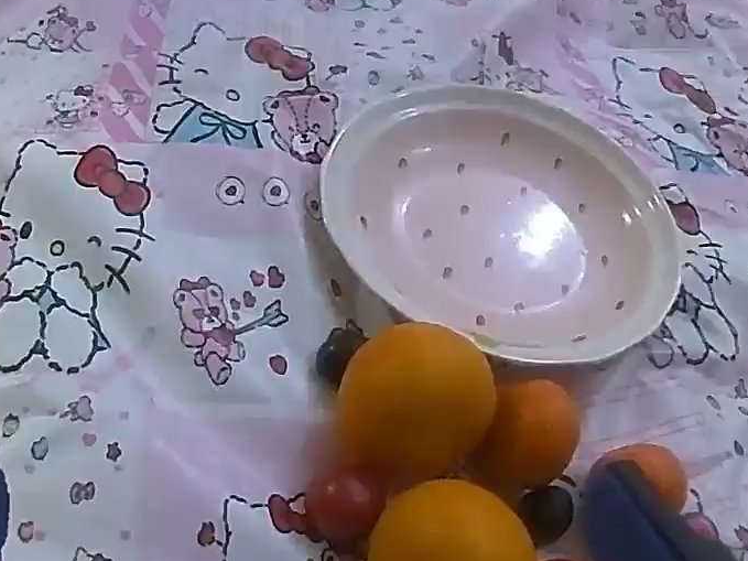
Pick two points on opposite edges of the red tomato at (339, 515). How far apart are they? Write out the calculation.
Actual size ~ 2.8 cm
Endpoints: (331, 542), (355, 469)
Size in pixels = sqrt((355 - 331)**2 + (542 - 469)**2) = 77 px
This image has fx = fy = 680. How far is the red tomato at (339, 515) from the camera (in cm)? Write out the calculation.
Distance = focal length * actual size / size in pixels = 680 * 2.8 / 77 = 24.7 cm
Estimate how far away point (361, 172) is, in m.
0.368
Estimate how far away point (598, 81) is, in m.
0.475
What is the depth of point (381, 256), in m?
0.338
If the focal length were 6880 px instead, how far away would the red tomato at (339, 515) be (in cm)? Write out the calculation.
Distance = focal length * actual size / size in pixels = 6880 * 2.8 / 77 = 250.2 cm
